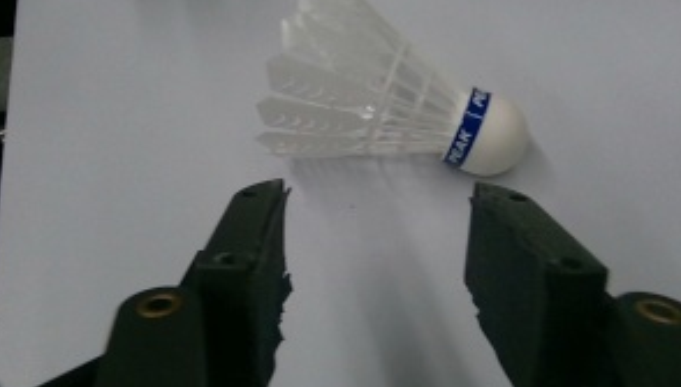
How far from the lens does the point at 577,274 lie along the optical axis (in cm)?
7.0

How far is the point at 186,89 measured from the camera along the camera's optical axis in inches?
8.53

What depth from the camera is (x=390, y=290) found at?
155 millimetres

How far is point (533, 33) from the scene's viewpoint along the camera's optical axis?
19.9cm

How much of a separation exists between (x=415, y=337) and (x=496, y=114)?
0.07 m

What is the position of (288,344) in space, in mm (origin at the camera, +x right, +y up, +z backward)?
(-16, -45, -152)

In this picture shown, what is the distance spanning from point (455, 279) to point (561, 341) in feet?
0.26

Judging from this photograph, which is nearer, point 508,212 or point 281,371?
point 508,212

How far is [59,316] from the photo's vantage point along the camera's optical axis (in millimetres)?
170

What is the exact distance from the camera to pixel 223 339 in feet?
0.24

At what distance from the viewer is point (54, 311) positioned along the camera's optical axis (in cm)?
17.2

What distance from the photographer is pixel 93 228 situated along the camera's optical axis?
0.614 ft

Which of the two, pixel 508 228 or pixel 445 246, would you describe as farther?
pixel 445 246

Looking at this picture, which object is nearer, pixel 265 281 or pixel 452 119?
pixel 265 281

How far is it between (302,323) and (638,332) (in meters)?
0.11

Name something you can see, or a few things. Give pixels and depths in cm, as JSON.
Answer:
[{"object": "white shuttlecock", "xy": [392, 110], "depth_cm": 15.1}]

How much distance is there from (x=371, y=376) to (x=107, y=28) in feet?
0.70

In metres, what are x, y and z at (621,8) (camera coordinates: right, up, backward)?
(0.111, 0.073, -0.198)
